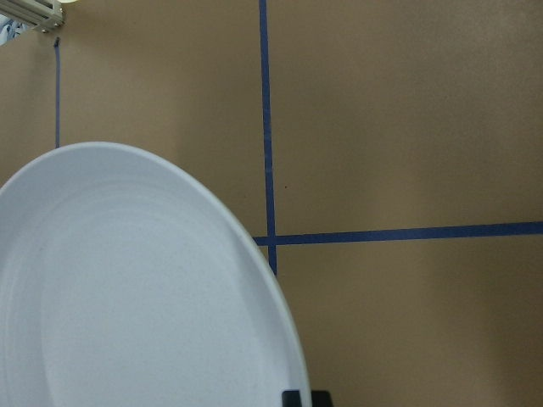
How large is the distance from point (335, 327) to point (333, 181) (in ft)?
0.48

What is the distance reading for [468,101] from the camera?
345 millimetres

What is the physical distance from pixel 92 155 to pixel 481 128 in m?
0.31

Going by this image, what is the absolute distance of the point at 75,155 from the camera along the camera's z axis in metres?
0.18

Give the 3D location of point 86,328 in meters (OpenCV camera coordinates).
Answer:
(-0.098, 0.067, 0.207)

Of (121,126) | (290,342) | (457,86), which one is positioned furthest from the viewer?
(121,126)

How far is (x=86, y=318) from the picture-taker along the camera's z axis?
0.21m

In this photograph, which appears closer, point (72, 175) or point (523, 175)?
point (72, 175)

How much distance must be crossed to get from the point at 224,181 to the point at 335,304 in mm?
194

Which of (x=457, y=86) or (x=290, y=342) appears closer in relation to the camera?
(x=290, y=342)

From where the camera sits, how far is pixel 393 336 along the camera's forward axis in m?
0.37

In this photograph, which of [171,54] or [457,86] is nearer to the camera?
[457,86]

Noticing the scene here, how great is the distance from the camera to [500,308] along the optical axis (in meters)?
0.32

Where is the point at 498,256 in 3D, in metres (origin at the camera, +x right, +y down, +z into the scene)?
(0.188, 0.045, 0.327)

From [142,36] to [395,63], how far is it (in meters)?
0.37

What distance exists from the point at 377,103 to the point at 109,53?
0.43 meters

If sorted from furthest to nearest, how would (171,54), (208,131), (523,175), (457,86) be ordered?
(171,54)
(208,131)
(457,86)
(523,175)

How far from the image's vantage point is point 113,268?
0.651 ft

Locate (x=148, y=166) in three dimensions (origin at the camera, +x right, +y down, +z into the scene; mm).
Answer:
(-56, -16, 179)

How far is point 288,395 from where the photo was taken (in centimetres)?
14.8

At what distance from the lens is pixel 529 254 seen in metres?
0.32

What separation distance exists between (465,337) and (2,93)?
0.86 meters

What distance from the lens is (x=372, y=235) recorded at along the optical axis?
0.38 m
